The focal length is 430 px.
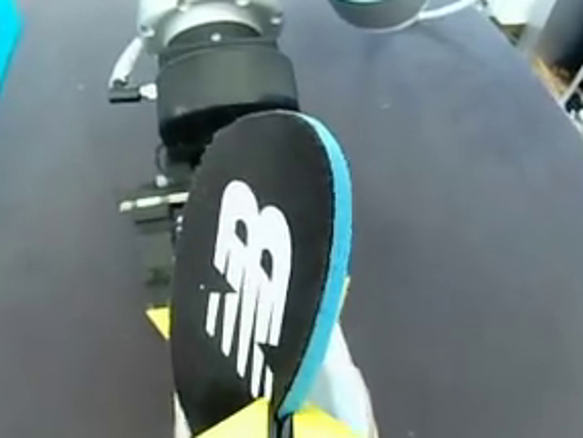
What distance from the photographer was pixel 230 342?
0.120 meters

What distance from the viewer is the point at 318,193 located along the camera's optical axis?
0.350 feet

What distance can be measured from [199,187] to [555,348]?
30.2cm

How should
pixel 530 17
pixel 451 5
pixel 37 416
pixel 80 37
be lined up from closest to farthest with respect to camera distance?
pixel 37 416 → pixel 80 37 → pixel 451 5 → pixel 530 17

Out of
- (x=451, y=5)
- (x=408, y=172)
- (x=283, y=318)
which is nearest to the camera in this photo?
(x=283, y=318)

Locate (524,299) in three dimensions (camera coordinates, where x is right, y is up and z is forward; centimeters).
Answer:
(18.9, -6.4, 30.9)

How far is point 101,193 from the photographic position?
1.093 feet

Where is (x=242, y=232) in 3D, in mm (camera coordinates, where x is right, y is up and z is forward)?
(-14, -4, 125)

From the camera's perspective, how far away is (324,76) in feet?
1.395

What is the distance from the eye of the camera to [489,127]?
1.341 feet

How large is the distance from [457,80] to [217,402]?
1.440 feet

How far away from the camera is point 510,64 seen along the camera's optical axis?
47.6 cm

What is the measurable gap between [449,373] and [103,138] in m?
0.348

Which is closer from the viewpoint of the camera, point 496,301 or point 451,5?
point 496,301

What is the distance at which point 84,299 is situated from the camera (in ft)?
0.933

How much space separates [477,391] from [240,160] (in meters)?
0.244

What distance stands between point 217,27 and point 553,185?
344 mm

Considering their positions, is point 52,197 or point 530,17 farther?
point 530,17

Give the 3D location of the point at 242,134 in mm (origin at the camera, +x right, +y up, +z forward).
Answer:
(-16, 27, 136)

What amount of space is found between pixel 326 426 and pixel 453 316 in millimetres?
233

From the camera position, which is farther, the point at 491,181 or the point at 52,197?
the point at 491,181

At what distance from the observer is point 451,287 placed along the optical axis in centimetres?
31.1

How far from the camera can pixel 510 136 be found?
406 mm
